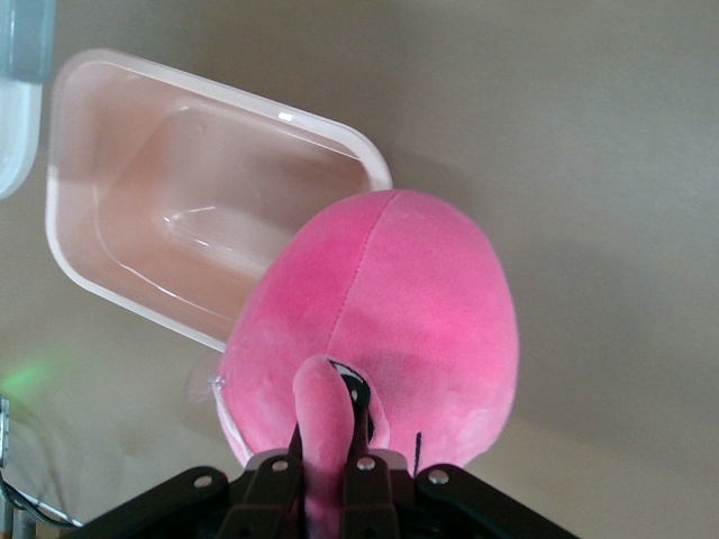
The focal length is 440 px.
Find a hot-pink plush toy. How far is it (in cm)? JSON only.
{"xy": [388, 286], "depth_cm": 19.2}
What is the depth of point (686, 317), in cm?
44.2
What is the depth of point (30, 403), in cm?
74.5
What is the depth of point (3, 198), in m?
0.631
